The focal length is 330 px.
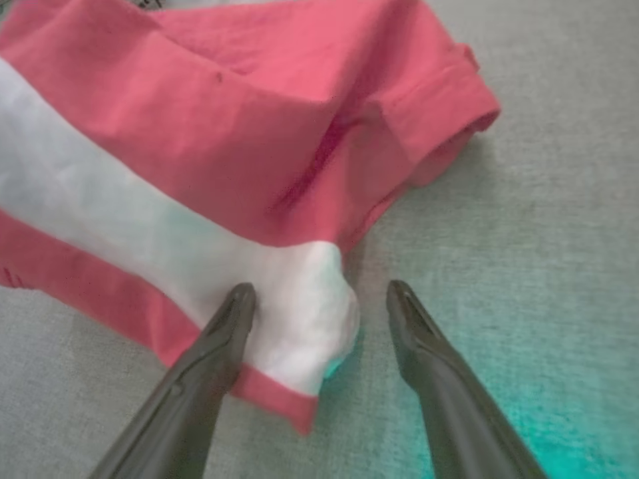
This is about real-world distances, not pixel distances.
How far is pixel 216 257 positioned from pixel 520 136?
4.61 inches

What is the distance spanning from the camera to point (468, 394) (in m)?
0.065

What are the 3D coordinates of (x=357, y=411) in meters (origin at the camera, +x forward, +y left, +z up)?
(0.089, -0.011, -0.049)

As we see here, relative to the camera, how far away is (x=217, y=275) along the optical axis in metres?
0.100

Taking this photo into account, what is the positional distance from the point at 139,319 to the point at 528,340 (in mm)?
116

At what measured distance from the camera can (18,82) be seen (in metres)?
0.084

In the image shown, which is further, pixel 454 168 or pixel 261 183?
pixel 454 168

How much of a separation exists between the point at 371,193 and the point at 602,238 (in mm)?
70

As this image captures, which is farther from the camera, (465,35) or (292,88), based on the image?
(465,35)

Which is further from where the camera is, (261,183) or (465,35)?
(465,35)

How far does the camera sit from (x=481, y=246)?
0.104m

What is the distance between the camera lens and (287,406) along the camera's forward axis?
0.086 m

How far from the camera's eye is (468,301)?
0.096m

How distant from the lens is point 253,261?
104 mm

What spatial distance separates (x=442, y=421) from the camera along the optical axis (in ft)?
0.209

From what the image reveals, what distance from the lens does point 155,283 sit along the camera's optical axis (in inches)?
3.74

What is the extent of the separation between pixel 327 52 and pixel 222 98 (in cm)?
3.8

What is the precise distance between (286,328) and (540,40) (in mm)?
175

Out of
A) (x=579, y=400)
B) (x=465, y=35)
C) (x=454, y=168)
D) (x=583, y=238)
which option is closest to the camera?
(x=579, y=400)

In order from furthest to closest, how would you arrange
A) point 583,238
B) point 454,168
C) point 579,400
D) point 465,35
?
point 465,35 → point 454,168 → point 583,238 → point 579,400

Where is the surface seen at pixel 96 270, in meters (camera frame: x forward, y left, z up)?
(0.096, 0.067, -0.009)

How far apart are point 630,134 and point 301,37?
0.385ft

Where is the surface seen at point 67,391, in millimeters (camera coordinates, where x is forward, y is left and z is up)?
(127, 105, -63)
